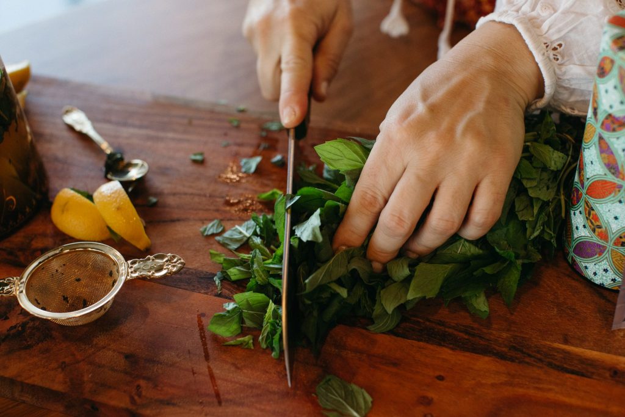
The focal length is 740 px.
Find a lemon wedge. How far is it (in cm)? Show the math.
Location: (121, 213)
Endpoints: (101, 185), (146, 249)
Apparent size = √((146 − 101)² + (249 − 185)²) = 78 px
Actual size ≈ 6.0 cm
Depth = focal length × actual size ÷ apparent size = 740 × 6.0 ÷ 78 = 56.9 cm
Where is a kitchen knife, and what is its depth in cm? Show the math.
Location: (287, 276)
Endpoints: (289, 386), (309, 98)
Apparent size = √((309 − 289)² + (386 − 98)²) = 289 px
Actual size ≈ 19.4 cm
Depth = focal length × actual size ÷ apparent size = 740 × 19.4 ÷ 289 = 49.7 cm
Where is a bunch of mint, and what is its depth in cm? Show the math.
Location: (401, 275)
Endpoints: (211, 321), (567, 196)
Apparent size = √((567 − 211)² + (321 − 196)²) = 377 px
Actual size ≈ 26.8 cm
Depth = focal length × actual size ÷ apparent size = 740 × 26.8 ÷ 377 = 52.6 cm
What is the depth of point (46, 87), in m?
0.760
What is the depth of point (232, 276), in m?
0.543
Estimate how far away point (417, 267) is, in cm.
51.0
